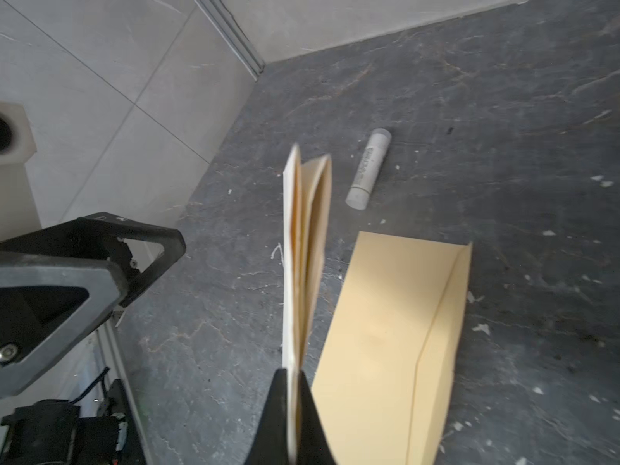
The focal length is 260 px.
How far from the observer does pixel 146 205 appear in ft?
2.051

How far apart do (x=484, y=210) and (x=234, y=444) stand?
357 millimetres

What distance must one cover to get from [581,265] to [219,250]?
44.6 cm

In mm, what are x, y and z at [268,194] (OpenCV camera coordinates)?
(-75, -62, 449)

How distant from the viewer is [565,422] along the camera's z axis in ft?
0.600

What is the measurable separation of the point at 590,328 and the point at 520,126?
177 millimetres

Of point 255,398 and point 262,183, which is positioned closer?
point 255,398

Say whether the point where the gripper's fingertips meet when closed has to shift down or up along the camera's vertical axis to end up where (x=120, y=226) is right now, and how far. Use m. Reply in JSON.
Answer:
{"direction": "up", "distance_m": 0.055}

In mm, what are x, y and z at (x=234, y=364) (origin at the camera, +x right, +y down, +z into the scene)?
(-102, 165, 343)

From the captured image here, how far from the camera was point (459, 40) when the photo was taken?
35.5 centimetres

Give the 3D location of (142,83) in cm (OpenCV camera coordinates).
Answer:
(-37.8, -31.4, 55.8)

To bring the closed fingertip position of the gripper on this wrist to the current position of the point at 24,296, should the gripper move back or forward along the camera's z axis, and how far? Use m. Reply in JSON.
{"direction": "forward", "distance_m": 0.025}

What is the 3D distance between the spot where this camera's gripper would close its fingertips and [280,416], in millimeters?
24

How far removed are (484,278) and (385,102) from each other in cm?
26.2

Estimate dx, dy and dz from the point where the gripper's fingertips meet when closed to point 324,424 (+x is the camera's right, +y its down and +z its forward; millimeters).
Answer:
(21, 125, 162)

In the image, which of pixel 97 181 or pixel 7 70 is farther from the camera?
pixel 97 181

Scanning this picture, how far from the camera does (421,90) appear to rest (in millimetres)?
357

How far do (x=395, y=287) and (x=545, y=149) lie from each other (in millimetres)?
178

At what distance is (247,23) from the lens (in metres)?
0.621

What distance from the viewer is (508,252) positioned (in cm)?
23.5

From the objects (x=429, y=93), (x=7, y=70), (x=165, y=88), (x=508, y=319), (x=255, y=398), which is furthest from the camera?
(x=165, y=88)

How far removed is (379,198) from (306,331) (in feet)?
0.865

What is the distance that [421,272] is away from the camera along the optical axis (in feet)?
0.871

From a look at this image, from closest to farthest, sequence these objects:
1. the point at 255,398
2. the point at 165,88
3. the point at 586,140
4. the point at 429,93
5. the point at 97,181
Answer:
1. the point at 586,140
2. the point at 255,398
3. the point at 429,93
4. the point at 97,181
5. the point at 165,88

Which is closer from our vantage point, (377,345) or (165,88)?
(377,345)

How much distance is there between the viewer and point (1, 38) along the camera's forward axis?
0.406 m

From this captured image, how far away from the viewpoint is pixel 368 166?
322mm
